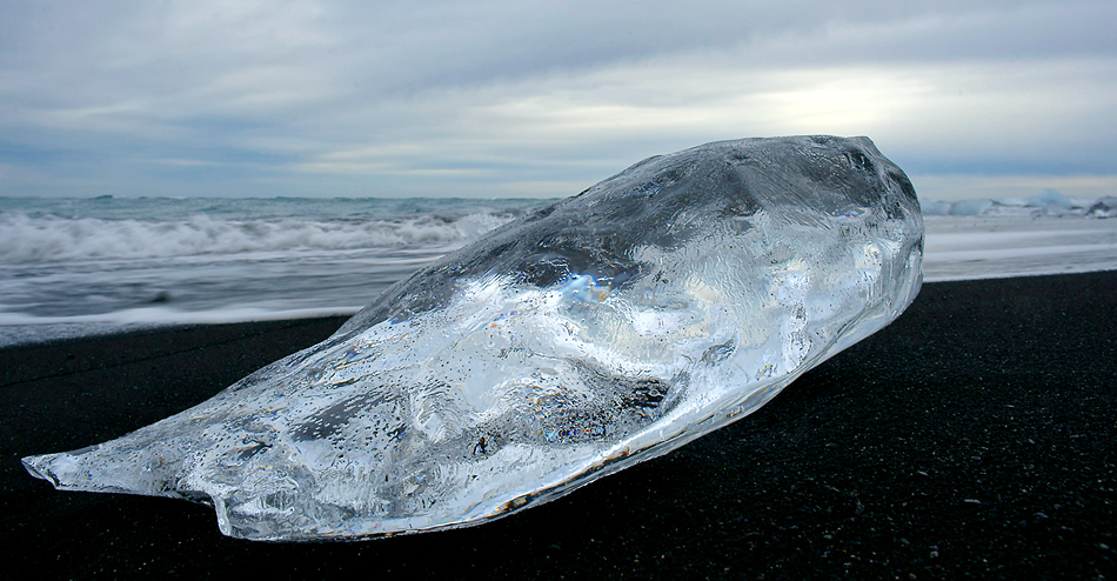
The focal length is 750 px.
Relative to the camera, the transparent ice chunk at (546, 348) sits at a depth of 592 millimetres.
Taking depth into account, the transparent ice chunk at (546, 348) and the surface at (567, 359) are 19 millimetres apart.
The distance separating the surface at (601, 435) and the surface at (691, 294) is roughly 145 millimetres.
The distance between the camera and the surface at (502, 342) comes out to 595 millimetres.
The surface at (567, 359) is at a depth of 592 millimetres.
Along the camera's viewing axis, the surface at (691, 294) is 631 millimetres out.
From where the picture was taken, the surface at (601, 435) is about 576 millimetres away.
